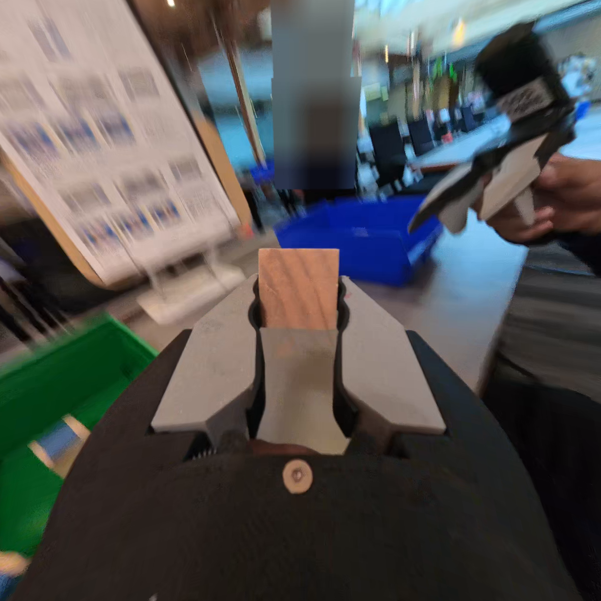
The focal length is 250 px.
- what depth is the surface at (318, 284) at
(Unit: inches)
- 4.7 inches
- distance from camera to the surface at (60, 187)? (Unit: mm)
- 390 millimetres
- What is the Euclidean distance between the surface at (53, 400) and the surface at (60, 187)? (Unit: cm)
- 31.4 centimetres
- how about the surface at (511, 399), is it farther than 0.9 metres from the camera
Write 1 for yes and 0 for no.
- 0
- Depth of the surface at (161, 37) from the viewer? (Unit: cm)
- 474.4 centimetres
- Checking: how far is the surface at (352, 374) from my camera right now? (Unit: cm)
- 7.6 centimetres
